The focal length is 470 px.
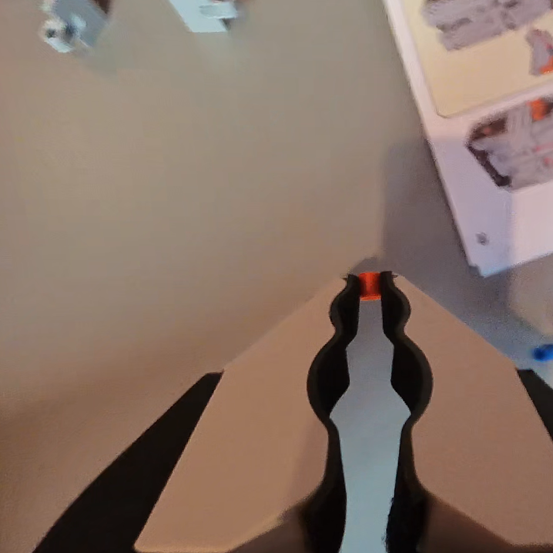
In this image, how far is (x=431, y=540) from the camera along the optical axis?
0.210 ft

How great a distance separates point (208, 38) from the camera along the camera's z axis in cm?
20.6

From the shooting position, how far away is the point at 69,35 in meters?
0.209

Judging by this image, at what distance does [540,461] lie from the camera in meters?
0.066

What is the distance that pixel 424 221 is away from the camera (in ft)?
0.572

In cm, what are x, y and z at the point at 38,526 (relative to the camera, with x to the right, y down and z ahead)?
(-8.9, 10.0, 20.2)

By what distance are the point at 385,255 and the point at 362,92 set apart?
0.208ft

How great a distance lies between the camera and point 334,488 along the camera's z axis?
0.229ft

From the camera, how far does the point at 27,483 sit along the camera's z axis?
8.07 inches

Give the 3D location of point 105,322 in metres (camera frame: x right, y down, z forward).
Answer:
(-0.063, 0.020, 0.204)

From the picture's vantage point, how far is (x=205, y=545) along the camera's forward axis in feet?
0.212

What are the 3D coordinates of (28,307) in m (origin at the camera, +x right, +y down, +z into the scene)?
(-0.093, 0.015, 0.214)

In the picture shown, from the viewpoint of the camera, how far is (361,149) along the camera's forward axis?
184 millimetres
